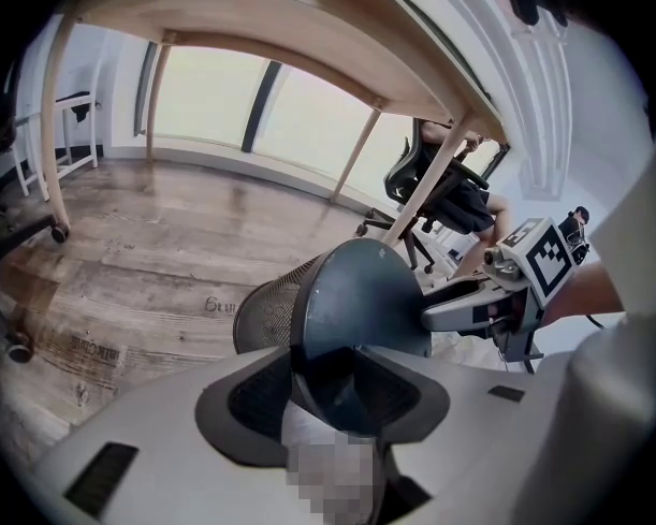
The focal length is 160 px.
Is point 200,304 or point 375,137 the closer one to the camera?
point 200,304

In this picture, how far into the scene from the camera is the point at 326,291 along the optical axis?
0.103 meters

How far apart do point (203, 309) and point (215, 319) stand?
0.039m

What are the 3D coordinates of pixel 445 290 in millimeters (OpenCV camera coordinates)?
(167, 39, 201)

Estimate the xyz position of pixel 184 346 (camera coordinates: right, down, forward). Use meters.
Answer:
(-0.300, 0.174, 0.243)

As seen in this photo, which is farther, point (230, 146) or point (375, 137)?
point (375, 137)

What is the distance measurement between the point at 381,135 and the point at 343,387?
163.2cm

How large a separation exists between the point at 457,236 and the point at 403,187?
5.407 feet

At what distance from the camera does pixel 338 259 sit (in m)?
0.113

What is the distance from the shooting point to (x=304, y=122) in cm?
99.6

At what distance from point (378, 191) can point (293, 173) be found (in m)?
0.934

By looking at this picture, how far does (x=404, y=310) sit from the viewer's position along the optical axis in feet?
0.444

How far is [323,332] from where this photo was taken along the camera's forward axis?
9.5 cm

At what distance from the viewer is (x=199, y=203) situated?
536 millimetres

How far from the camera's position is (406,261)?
104.7cm

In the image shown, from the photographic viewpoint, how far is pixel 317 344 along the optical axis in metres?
0.092

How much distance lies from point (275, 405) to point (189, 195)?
82.4cm

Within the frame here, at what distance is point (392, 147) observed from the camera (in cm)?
123.0

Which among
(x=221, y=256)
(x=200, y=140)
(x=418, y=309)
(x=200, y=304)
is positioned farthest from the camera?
(x=200, y=140)

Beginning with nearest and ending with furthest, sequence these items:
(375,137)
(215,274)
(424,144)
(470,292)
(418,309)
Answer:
(418,309) → (470,292) → (215,274) → (424,144) → (375,137)

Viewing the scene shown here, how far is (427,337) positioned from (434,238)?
2078 millimetres

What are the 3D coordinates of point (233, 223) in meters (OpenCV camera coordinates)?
(-0.358, -0.150, 0.553)

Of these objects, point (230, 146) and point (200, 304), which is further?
point (230, 146)
